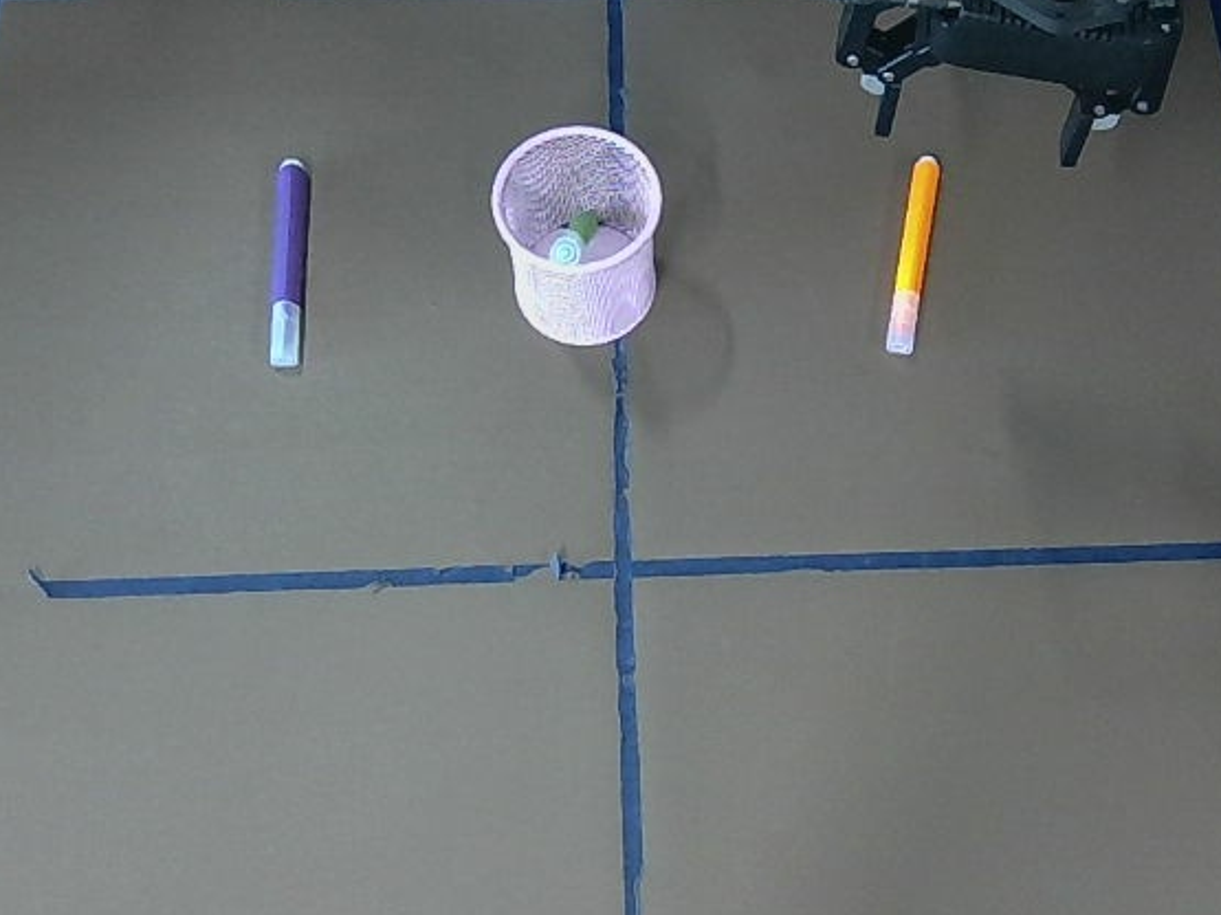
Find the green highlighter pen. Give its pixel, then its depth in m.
(584, 225), 0.894 m
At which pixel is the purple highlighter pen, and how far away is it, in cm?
(291, 254), 89.6 cm
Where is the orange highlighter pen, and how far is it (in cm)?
(922, 199), 93.1 cm
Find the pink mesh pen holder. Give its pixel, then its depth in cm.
(579, 205), 90.1 cm
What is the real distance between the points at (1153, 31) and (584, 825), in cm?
47.5
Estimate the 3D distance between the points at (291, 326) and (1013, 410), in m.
0.42
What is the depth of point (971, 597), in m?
0.84
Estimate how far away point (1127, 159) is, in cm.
96.2
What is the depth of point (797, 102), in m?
0.97
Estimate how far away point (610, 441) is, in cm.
86.4
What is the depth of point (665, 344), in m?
0.89
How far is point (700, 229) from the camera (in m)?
0.93
